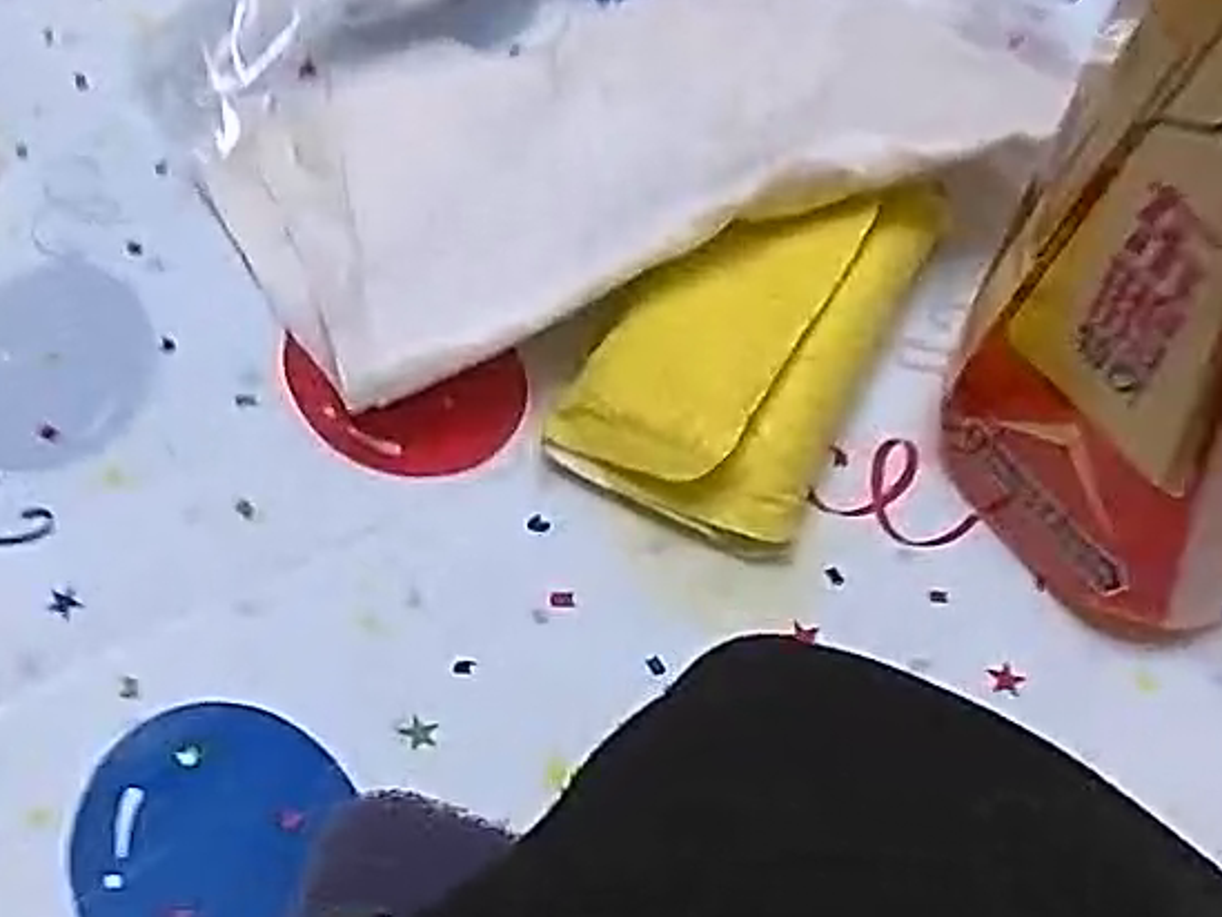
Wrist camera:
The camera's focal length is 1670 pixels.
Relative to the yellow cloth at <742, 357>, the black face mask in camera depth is closer.
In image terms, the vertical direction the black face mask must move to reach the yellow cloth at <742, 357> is up.
